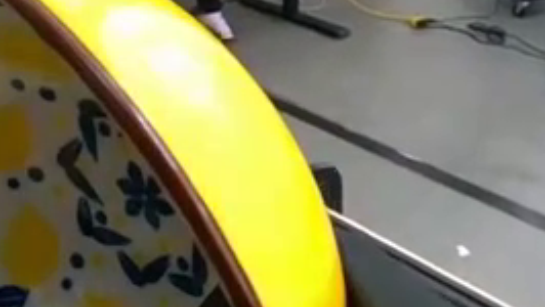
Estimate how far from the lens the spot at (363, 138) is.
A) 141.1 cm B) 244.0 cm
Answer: B
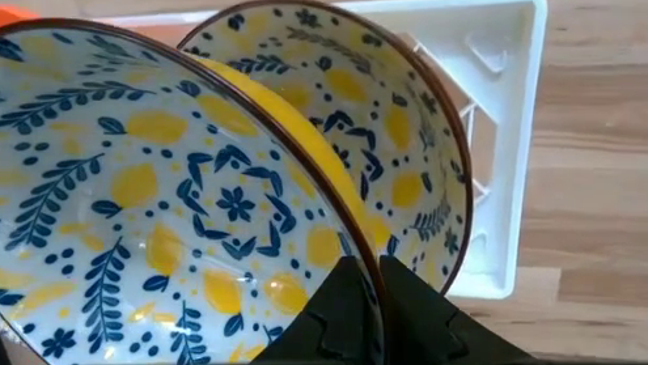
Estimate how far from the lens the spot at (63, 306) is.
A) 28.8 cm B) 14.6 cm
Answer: B
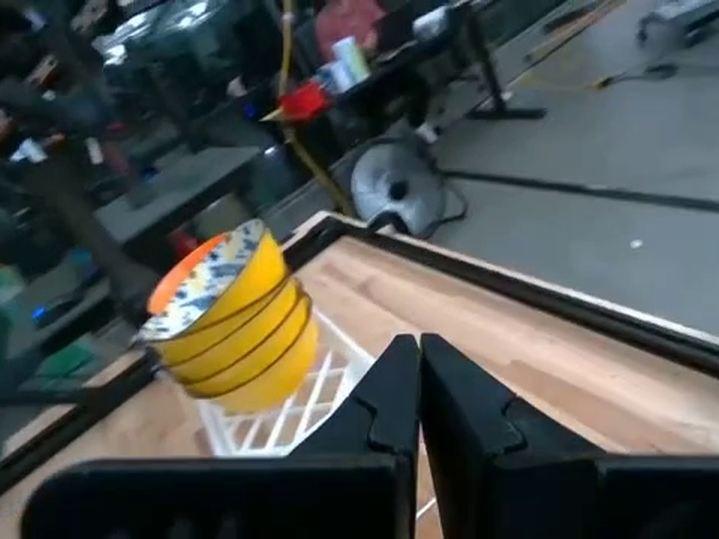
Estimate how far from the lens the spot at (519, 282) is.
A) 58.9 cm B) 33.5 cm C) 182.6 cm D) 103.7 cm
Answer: A
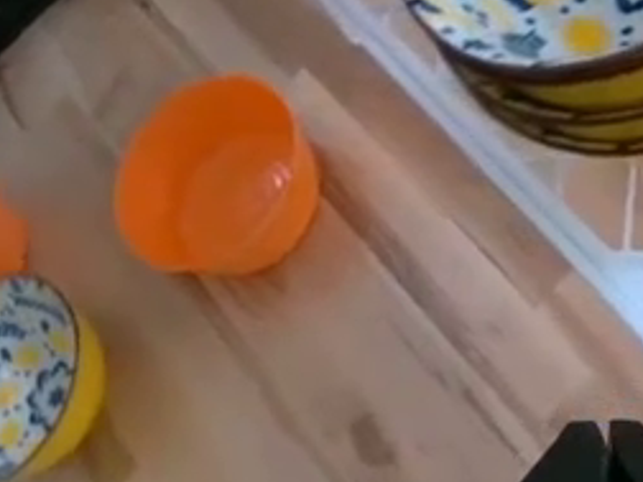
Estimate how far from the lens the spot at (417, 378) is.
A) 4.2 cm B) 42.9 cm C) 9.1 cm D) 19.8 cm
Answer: B
